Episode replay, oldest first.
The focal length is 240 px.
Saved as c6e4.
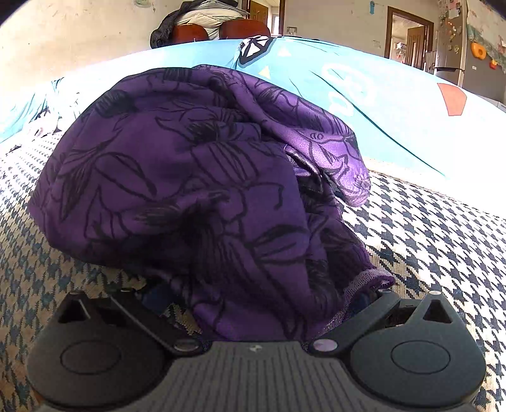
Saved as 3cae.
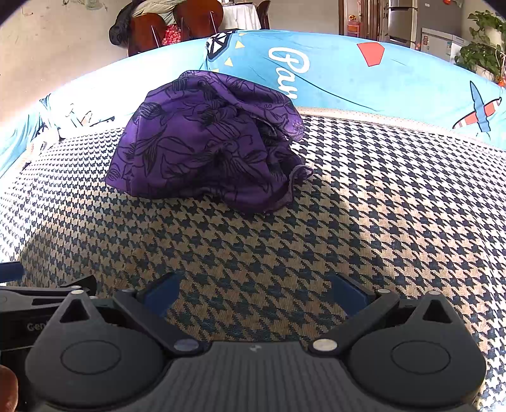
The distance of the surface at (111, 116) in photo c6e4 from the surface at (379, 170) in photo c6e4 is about 31 cm.
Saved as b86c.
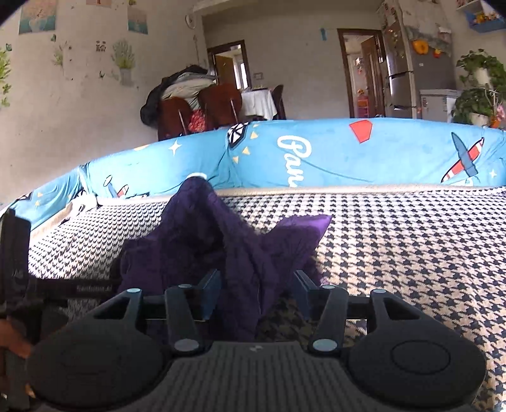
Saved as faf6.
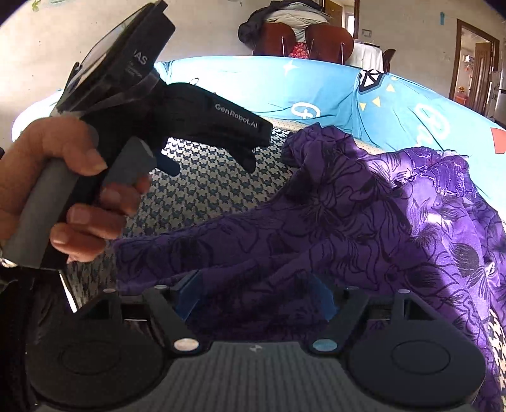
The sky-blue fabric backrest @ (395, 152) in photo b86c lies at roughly 48 cm from the camera.
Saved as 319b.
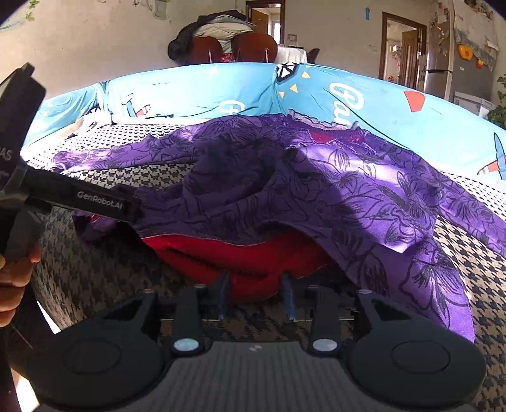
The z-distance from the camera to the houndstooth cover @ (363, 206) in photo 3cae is 26 cm.
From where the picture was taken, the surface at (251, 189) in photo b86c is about 60 cm away.
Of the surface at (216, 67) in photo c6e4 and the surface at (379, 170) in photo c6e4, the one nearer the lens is the surface at (216, 67) in photo c6e4.
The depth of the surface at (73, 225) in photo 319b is 24 cm.
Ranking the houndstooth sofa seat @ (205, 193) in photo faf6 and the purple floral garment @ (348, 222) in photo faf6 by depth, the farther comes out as the houndstooth sofa seat.
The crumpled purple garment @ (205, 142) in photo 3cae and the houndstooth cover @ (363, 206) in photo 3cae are 21 cm apart.
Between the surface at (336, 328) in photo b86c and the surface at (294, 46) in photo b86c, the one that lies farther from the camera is the surface at (294, 46) in photo b86c.
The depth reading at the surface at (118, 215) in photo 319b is 14 cm.
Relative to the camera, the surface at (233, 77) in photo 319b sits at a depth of 54 cm.
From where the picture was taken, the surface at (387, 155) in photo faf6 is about 30 cm away.
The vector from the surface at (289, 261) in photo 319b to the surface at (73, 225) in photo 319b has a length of 27 cm.
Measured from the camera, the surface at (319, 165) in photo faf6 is 28 cm away.
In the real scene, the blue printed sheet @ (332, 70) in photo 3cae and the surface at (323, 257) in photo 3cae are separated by 38 cm, point to point.
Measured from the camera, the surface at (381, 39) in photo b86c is 277 cm away.
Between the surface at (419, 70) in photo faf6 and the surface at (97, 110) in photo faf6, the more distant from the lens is the surface at (419, 70) in photo faf6.
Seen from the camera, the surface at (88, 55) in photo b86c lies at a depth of 104 cm.
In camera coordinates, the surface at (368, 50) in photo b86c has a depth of 326 cm.
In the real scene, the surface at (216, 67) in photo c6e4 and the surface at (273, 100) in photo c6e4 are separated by 8 cm, point to point.
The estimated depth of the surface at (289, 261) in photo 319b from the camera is 19 cm.
